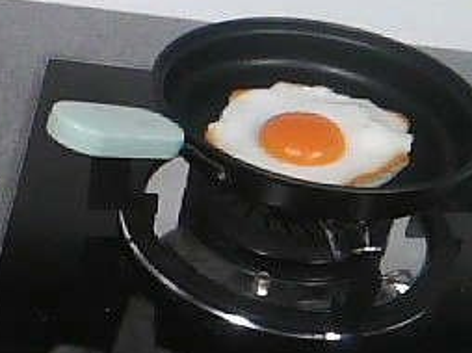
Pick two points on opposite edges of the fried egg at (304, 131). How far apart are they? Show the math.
True span ≈ 9.1 cm
Edges: (224, 111), (408, 157)
Span in the image = √((408 - 224)² + (157 - 111)²) = 190 px
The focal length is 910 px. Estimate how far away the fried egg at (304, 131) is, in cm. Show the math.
Depth = focal length × true span / span in the image = 910 × 9.1 / 190 = 43.6 cm
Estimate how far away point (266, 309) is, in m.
0.429
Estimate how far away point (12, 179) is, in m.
0.517
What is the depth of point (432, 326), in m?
0.446
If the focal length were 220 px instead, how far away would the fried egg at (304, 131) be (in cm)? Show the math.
Depth = focal length × true span / span in the image = 220 × 9.1 / 190 = 10.5 cm
